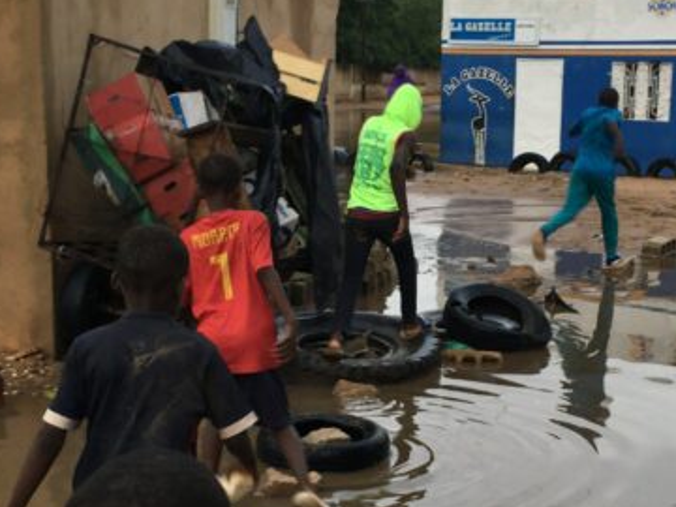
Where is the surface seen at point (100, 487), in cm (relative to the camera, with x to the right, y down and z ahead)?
(-30, 30, 148)

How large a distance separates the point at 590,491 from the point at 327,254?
407cm

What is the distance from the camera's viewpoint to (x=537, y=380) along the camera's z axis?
777 centimetres

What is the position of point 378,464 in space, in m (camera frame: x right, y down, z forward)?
(0.21, 1.09, 5.95)

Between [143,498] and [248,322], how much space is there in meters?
3.43

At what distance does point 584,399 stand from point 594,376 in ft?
2.11

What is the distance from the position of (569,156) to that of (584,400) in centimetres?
1792

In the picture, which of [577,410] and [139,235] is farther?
[577,410]

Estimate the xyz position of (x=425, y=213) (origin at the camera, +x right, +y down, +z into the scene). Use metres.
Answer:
(1.42, -0.64, 18.71)

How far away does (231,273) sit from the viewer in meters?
4.87

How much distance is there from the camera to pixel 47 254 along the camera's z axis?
313 inches

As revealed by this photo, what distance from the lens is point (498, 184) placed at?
24073 millimetres

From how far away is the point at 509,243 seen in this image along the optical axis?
14.9 meters

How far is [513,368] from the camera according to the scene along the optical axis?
8.11 meters

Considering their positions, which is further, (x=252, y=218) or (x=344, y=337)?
(x=344, y=337)

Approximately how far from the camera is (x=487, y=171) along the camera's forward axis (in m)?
28.1

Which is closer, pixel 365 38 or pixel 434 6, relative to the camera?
pixel 365 38

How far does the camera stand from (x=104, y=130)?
7.78 m

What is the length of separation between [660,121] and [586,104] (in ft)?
6.13

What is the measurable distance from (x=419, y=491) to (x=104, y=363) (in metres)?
2.56

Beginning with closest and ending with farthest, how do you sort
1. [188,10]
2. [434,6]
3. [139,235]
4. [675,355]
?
1. [139,235]
2. [675,355]
3. [188,10]
4. [434,6]

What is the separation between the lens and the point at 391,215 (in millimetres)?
8025

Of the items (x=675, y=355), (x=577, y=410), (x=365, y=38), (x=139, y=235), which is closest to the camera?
(x=139, y=235)
